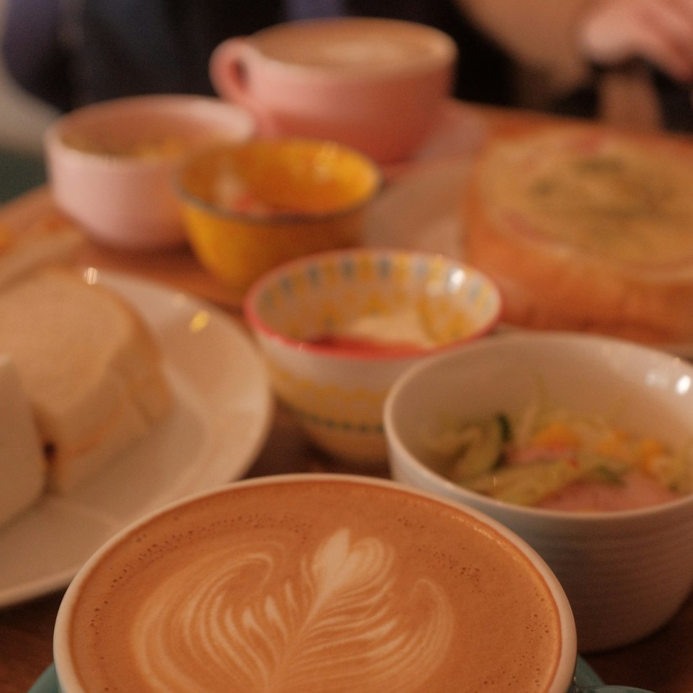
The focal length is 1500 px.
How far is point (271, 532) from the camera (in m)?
0.414
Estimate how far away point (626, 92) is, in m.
0.999
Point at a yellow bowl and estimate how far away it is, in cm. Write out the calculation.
Position in the image: (274, 203)
Edges: (183, 224), (382, 178)
Size in pixels = √((382 − 183)² + (224 − 178)²) = 204 px
True size ≈ 9.1 cm
Depth = focal length × true size / size in pixels = 1500 × 9.1 / 204 = 66.9 cm
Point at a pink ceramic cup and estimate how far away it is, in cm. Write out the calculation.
Position in the image: (341, 80)
Edges: (210, 71), (449, 89)
Size in pixels = √((449 − 210)² + (89 − 71)²) = 240 px
True size ≈ 12.0 cm
Depth = focal length × true size / size in pixels = 1500 × 12.0 / 240 = 75.0 cm
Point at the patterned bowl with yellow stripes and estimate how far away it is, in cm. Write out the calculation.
Position in the image: (360, 333)
Edges: (272, 384), (477, 271)
Size in pixels = √((477 − 272)² + (384 − 271)²) = 234 px
True size ≈ 8.9 cm
Depth = focal length × true size / size in pixels = 1500 × 8.9 / 234 = 57.1 cm
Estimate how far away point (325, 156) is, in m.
0.691
